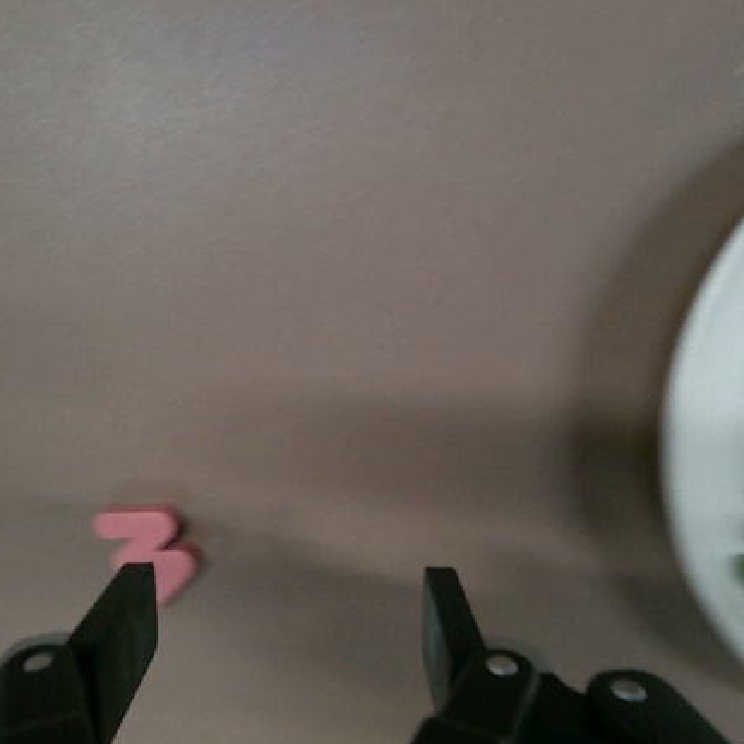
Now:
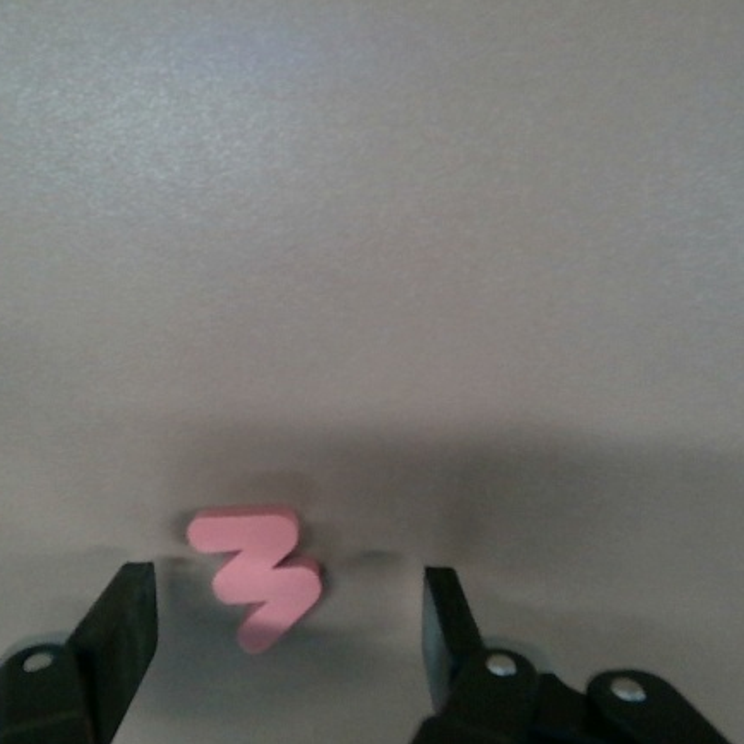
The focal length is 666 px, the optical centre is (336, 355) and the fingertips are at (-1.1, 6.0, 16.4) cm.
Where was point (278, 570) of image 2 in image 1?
[159, 552]
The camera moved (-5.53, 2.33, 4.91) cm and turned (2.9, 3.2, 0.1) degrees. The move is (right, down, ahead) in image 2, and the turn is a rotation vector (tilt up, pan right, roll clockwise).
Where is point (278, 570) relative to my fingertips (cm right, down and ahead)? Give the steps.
In image 1: (159, 552)
Lens distortion: small
Without the rotation = (159, 552) rotated by (-2.9, -3.2, -0.1) degrees = (116, 593)
Disparity in x = 116 - 278 = -162 px
Pixels from centre = 116 - 336 = -220 px
Depth = (focal length * move right - pixels from centre * move ahead) / disparity = (666 * (-5.53) - (-220) * 4.91) / (-162) = (-3682.98 - (-1080.2)) / (-162) = -2602.78 / (-162) = 16.1 cm
Right of the camera = (x - centre x) * depth / focal length = (278 - 336) * 16.1 / 666 = -1.4 cm
Down from the camera = (y - centre y) * depth / focal length = (570 - 355) * 16.1 / 666 = 5.2 cm
From the fingertips = (right, down, depth) - fingertips = (-1.4, 5.2, 16.1) - (-1.1, 6.0, 16.4) = (-0.3, -0.8, -0.3) cm
Between the fingers? yes
